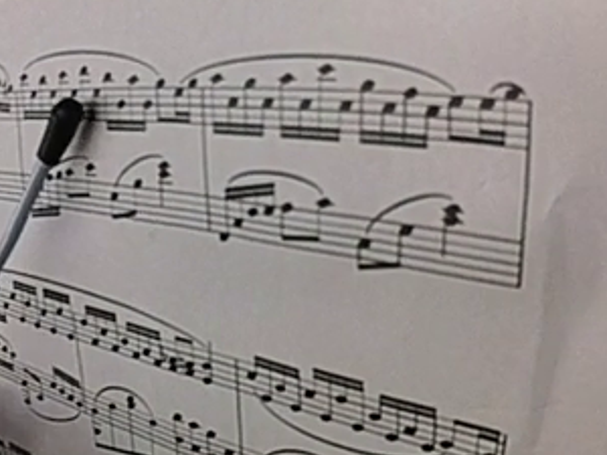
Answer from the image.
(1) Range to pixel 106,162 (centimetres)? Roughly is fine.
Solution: About 12 cm
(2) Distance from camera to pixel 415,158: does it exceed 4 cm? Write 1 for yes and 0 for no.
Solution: 1
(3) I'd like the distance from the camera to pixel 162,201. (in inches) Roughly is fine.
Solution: About 5 in
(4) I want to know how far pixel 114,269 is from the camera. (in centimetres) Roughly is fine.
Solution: About 13 cm
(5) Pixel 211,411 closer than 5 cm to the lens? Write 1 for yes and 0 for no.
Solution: 0
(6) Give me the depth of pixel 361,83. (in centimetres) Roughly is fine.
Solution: About 9 cm
